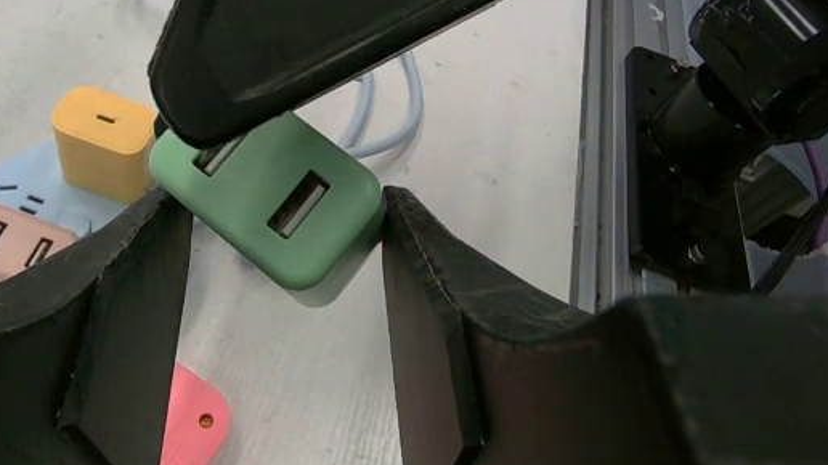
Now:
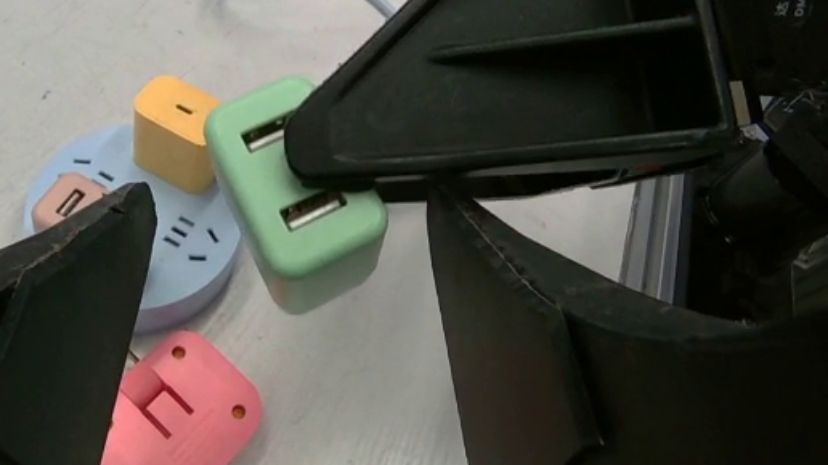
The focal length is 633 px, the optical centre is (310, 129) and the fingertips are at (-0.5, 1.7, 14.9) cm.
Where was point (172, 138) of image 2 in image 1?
[98, 151]
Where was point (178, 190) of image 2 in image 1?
[115, 202]
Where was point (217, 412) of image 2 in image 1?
[183, 425]
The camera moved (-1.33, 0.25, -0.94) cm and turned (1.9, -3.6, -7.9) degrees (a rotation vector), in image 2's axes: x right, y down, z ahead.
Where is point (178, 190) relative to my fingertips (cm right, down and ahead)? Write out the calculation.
In image 1: (115, 202)
Lens distortion: small, but the point shifts too little to triangulate reliably
Estimated depth ≈ 30.6 cm
Right of the camera = (x - centre x) · depth / focal length = (178 - 310) · 30.6 / 633 = -6.4 cm
Down from the camera = (y - centre y) · depth / focal length = (190 - 129) · 30.6 / 633 = 2.9 cm
From the fingertips = (right, down, depth) - fingertips = (-6.4, 2.9, 30.6) - (-0.5, 1.7, 14.9) = (-5.9, 1.2, 15.7) cm
Is that point where the fingertips would close? no
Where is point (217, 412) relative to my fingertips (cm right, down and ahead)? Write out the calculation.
In image 1: (183, 425)
Lens distortion: small
Corrected for the turn = (183, 425) rotated by (-1.9, 3.6, 7.9) degrees = (181, 429)
Parallax in x = 181 - 217 = -36 px
Pixels from centre = 181 - 310 = -129 px
Depth = (focal length · move right - pixels from centre · move ahead) / parallax = (633 · (-1.33) - (-129) · (-0.94)) / (-36) = (-841.89 - 121.26) / (-36) = -963.15 / (-36) = 26.8 cm
Right of the camera = (x - centre x) · depth / focal length = (217 - 310) · 26.8 / 633 = -3.9 cm
Down from the camera = (y - centre y) · depth / focal length = (412 - 129) · 26.8 / 633 = 12.0 cm
From the fingertips = (right, down, depth) - fingertips = (-3.9, 12.0, 26.8) - (-0.5, 1.7, 14.9) = (-3.4, 10.3, 11.9) cm
Is that point where the fingertips would close? no
